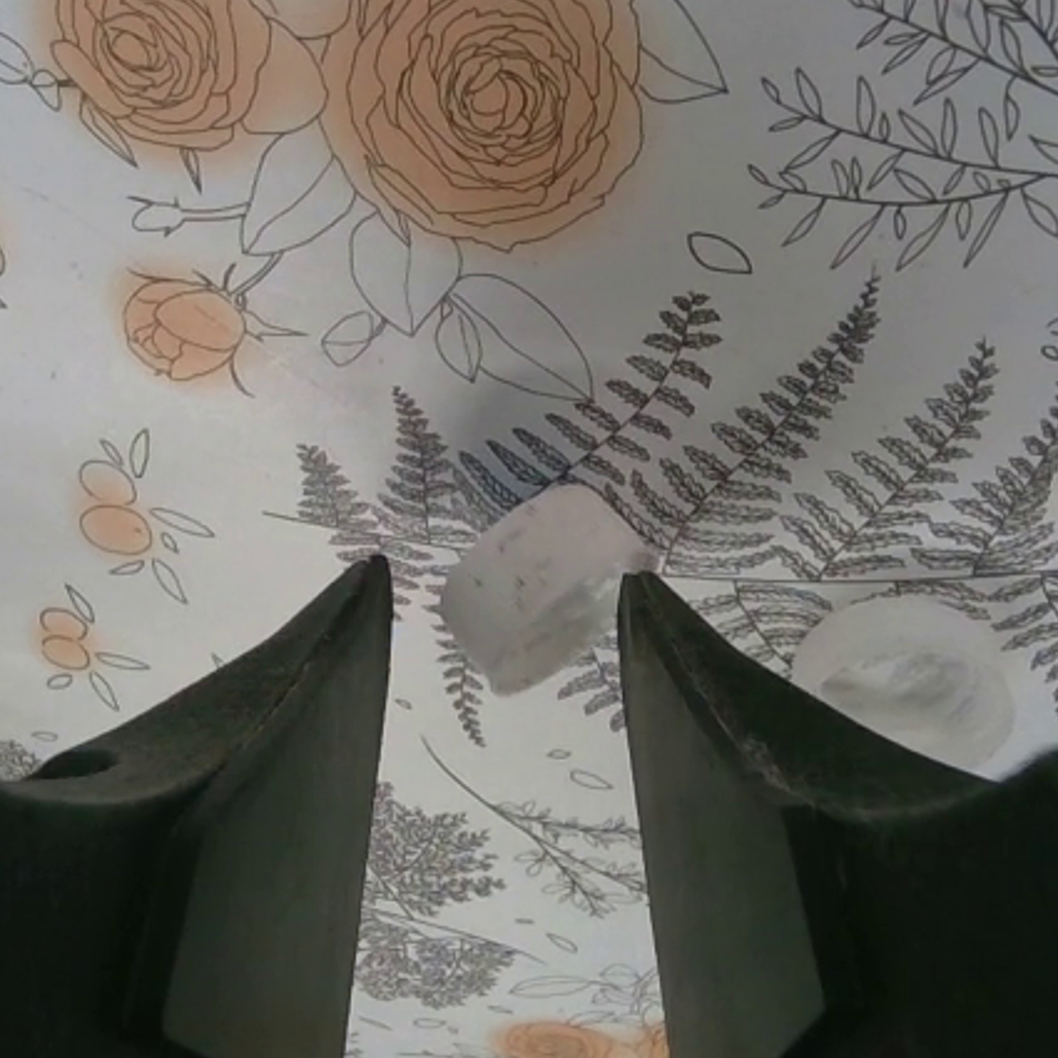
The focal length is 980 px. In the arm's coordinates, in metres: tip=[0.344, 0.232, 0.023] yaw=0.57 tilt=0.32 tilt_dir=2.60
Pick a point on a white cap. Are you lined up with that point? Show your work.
White cap: pixel (541, 588)
Spot straight below the gripper: (503, 584)
Error right in the picture ~ 0.006 m
Error up in the picture ~ 0.008 m
Picture right, in the arm's axes = (cos(yaw), sin(yaw)) = (cos(0.57), sin(0.57)) = (0.842, 0.540)
Picture up, in the arm's axes = (-sin(yaw), cos(yaw)) = (-0.540, 0.842)
Move = error right * picture right + error up * picture up = 0.006 * (0.842, 0.540) + 0.008 * (-0.540, 0.842) = (0.001, 0.010) m
New position = tip + move = (0.344, 0.232) + (0.001, 0.010) = (0.345, 0.242) m
Distance to move = sqrt(0.001**2 + 0.010**2) = 0.010 m
Lined up (within 0.02 m)? 0.010 < 0.02, so yes
